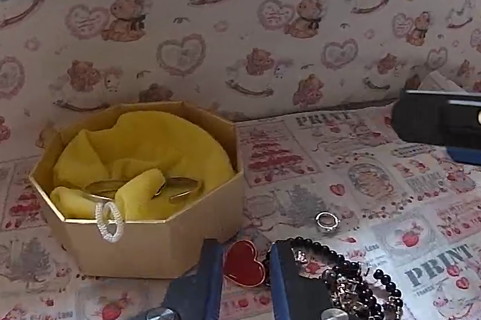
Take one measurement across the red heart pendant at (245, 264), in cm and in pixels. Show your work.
Physical size ~ 2.5 cm
Edges: (245, 239), (245, 287)
Size in pixels = 287 - 239 = 48 px
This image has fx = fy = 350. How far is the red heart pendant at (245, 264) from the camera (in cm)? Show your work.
Distance = focal length * physical size / size in pixels = 350 * 2.5 / 48 = 18.2 cm
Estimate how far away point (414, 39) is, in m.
0.30
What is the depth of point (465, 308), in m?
0.15
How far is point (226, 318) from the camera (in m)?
0.16
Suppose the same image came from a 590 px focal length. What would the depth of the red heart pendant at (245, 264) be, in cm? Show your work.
Distance = focal length * physical size / size in pixels = 590 * 2.5 / 48 = 30.7 cm
